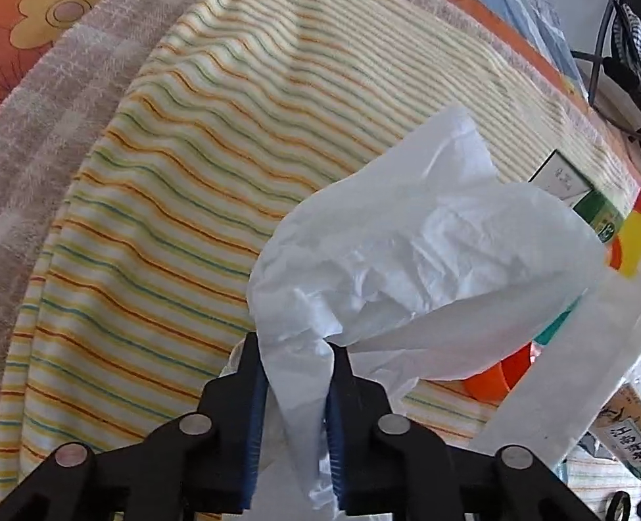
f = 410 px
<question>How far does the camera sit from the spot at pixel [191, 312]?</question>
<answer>Somewhere near 12.7 centimetres.</answer>
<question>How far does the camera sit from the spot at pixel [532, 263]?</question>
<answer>Somewhere near 11.3 centimetres.</answer>
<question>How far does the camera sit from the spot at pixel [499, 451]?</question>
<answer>Somewhere near 7.2 centimetres.</answer>
